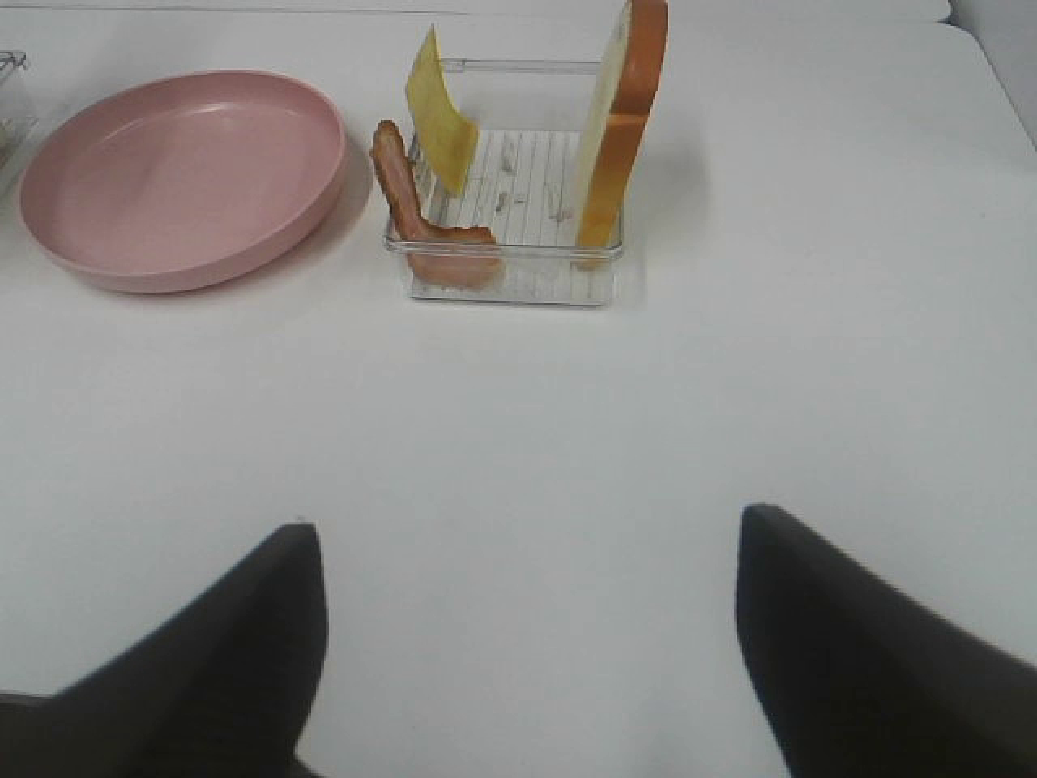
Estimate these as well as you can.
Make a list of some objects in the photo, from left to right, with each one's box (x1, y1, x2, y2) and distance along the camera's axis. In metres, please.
- clear plastic container: [0, 50, 36, 194]; 0.609 m
- pink plate: [19, 71, 345, 293]; 0.546 m
- clear plastic container: [384, 60, 624, 306]; 0.578 m
- yellow cheese slice: [405, 26, 478, 196]; 0.541 m
- bread slice: [572, 0, 668, 246]; 0.401 m

